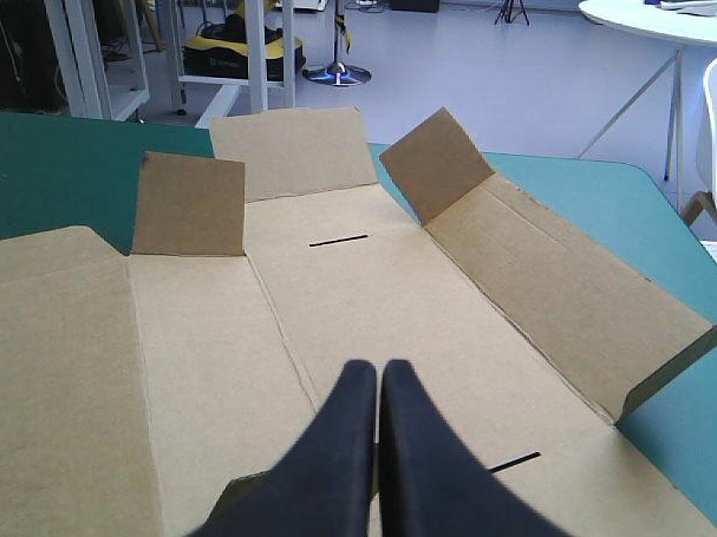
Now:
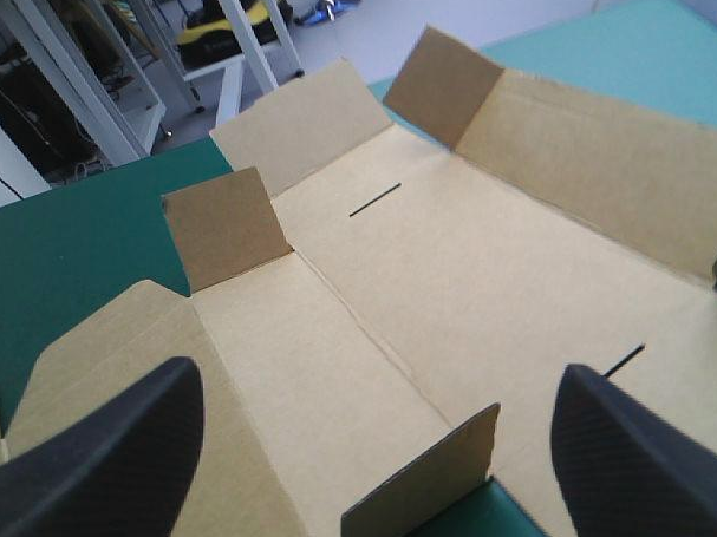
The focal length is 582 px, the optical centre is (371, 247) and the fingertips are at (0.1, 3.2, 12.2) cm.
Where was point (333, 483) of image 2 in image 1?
[205, 475]
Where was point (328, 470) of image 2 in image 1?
[205, 462]
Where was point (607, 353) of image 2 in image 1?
[505, 448]
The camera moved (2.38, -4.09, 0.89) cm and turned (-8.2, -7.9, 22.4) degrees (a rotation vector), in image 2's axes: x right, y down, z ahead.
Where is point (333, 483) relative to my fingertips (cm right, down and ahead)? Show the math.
Same point in image 1: (205, 475)
Lens distortion: small
Without the rotation = (205, 475) rotated by (8.2, 7.9, -22.4) degrees = (369, 409)
Disparity in y = 409 − 483 = -74 px
Pixels from centre = 409 − 247 = 162 px
Depth = (focal length × move down − pixels from centre × move ahead) / disparity = (582 × (-4.09) − 162 × 0.89) / (-74) = (-2380.38 − 144.18) / (-74) = -2524.56 / (-74) = 34.1 cm
Right of the camera = (x − centre x) × depth / focal length = (333 − 371) × 34.1 / 582 = -2.2 cm
Down from the camera = (y − centre y) × depth / focal length = (483 − 247) × 34.1 / 582 = 13.8 cm
Offset = (right, down, depth) − fingertips = (-2.2, 13.8, 34.1) − (0.1, 3.2, 12.2) = (-2.3, 10.6, 21.9) cm
Is that point where the fingertips would close? no
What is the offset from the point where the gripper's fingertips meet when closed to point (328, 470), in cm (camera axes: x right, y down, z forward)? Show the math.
Same point in image 1: (205, 462)
Lens distortion: small
Without the rotation = (205, 462) rotated by (8.2, 7.9, -22.4) degrees = (365, 399)
Disparity in y = 399 − 470 = -71 px
Pixels from centre = 399 − 247 = 152 px
Depth = (focal length × move down − pixels from centre × move ahead) / disparity = (582 × (-4.09) − 152 × 0.89) / (-71) = (-2380.38 − 135.28) / (-71) = -2515.66 / (-71) = 35.4 cm
Right of the camera = (x − centre x) × depth / focal length = (328 − 371) × 35.4 / 582 = -2.6 cm
Down from the camera = (y − centre y) × depth / focal length = (470 − 247) × 35.4 / 582 = 13.6 cm
Offset = (right, down, depth) − fingertips = (-2.6, 13.6, 35.4) − (0.1, 3.2, 12.2) = (-2.7, 10.4, 23.2) cm
Is that point where the fingertips would close? no
